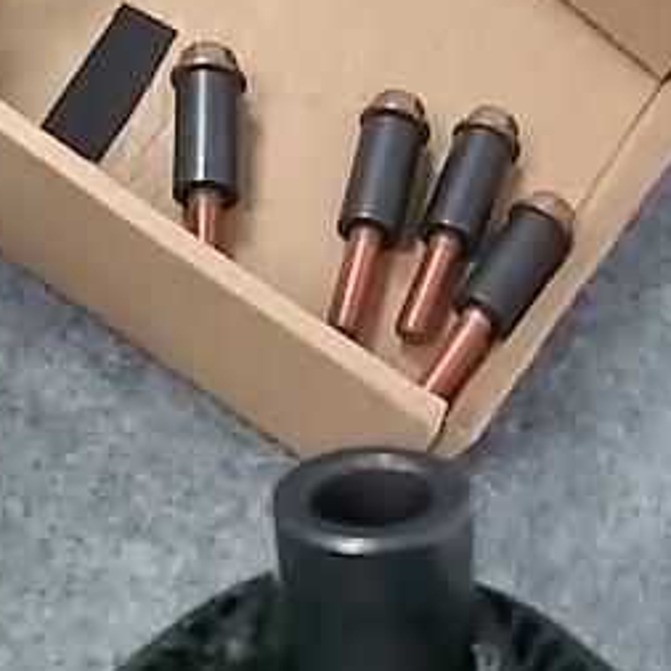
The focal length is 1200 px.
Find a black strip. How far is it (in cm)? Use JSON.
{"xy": [102, 96], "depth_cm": 33.2}
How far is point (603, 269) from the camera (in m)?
0.367
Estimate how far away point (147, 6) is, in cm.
34.4
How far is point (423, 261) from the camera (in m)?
0.333
